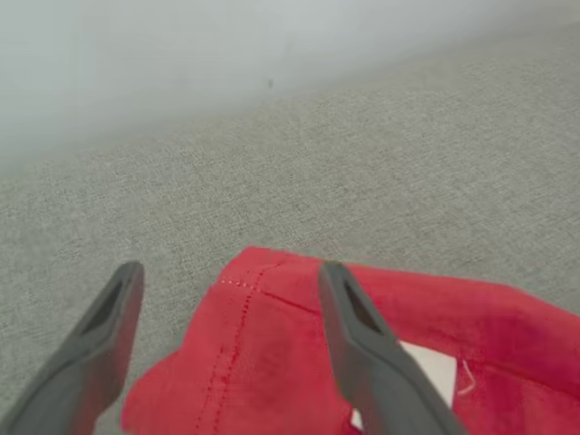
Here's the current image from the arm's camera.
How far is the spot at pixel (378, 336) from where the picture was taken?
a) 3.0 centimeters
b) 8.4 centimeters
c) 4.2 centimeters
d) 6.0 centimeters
b)
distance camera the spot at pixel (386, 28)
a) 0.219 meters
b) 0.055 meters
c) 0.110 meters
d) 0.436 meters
d)
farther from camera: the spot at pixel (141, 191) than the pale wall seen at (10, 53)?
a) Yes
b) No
b)
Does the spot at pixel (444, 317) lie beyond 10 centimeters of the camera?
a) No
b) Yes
b)
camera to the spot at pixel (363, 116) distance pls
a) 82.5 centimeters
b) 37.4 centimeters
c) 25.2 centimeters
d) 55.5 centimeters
c)
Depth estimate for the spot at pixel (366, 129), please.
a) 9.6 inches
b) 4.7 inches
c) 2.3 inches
a)
